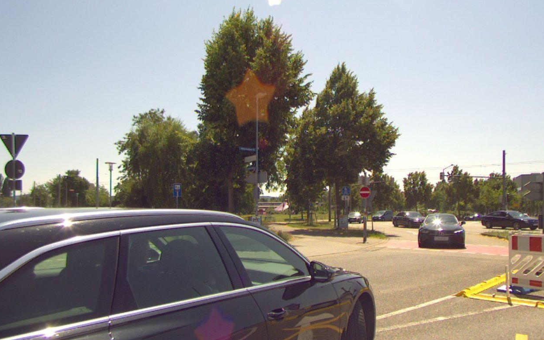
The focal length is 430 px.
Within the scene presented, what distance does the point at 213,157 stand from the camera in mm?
23340

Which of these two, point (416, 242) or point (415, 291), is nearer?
point (415, 291)

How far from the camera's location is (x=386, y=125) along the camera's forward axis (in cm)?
3388

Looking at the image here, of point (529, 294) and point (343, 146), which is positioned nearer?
point (529, 294)

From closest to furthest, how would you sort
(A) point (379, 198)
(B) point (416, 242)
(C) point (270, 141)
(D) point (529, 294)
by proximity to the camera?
(D) point (529, 294) < (B) point (416, 242) < (C) point (270, 141) < (A) point (379, 198)

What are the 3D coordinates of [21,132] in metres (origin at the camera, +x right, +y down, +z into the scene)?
(-7.75, -1.11, 13.11)

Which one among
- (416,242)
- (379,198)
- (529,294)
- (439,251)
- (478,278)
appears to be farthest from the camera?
(379,198)

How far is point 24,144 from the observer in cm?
1324

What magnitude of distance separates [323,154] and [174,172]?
1803 cm

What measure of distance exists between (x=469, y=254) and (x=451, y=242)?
5.32 metres

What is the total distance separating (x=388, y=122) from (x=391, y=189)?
47609mm

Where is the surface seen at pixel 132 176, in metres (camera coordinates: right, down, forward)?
(-15.32, 0.69, 46.77)

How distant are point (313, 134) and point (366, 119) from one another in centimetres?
381

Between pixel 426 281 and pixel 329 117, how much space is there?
23058 millimetres

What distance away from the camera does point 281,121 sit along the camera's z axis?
25674 millimetres

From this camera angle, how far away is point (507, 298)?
7568 mm

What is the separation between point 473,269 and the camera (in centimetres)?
1071

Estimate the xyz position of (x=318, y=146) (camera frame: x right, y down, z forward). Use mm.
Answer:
(3210, -1587, 30672)

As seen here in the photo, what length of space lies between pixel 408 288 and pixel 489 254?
7693 mm

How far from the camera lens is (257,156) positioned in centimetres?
2169

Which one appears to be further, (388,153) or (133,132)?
(133,132)

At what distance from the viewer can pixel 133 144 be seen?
144 feet

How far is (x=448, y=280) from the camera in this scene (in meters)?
9.02
